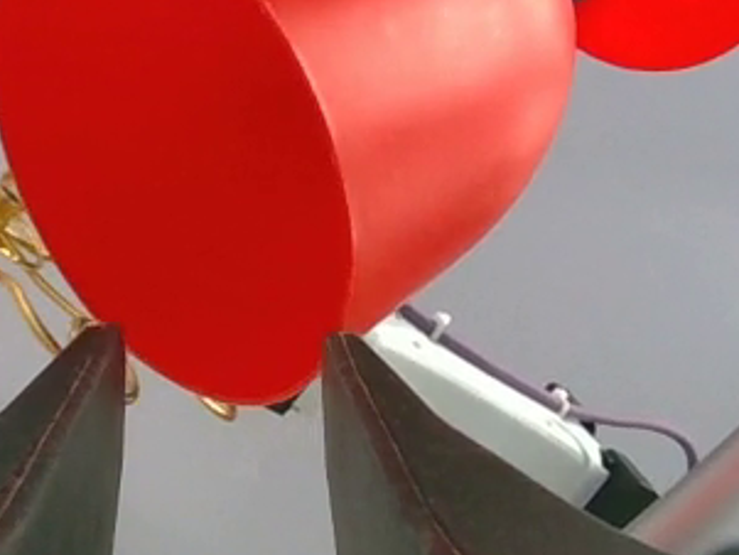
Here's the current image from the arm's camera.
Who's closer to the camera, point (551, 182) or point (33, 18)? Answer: Pretty sure it's point (33, 18).
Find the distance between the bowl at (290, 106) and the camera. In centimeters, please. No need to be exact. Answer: 14 centimetres, roughly.
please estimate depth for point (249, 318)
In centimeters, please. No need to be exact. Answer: 16 centimetres.
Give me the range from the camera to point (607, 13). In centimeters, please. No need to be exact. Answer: 28 centimetres, roughly.
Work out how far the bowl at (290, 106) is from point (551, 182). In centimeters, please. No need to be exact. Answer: It comes to 82 centimetres.
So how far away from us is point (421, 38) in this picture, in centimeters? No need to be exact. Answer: Approximately 16 centimetres.
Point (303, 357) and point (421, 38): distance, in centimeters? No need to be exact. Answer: I'd say 5 centimetres.
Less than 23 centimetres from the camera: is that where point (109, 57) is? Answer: yes
